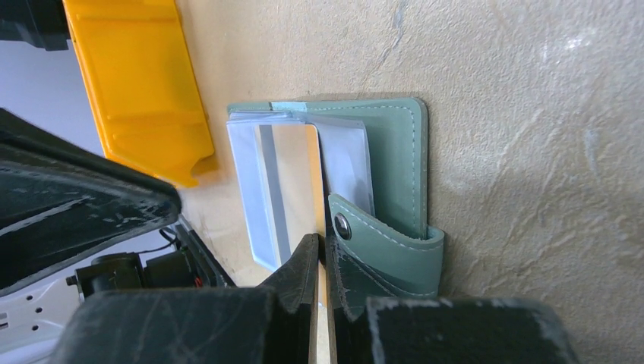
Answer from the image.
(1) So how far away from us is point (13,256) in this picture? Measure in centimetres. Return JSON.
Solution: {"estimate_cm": 13.2}
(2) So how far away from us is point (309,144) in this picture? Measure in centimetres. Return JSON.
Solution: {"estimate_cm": 13.8}
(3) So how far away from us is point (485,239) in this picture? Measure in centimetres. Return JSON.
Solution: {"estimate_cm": 9.2}
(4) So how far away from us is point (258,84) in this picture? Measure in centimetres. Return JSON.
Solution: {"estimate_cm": 18.6}
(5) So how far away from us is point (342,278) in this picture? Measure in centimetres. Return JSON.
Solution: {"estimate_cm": 9.0}
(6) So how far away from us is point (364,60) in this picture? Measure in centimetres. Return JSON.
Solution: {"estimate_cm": 11.3}
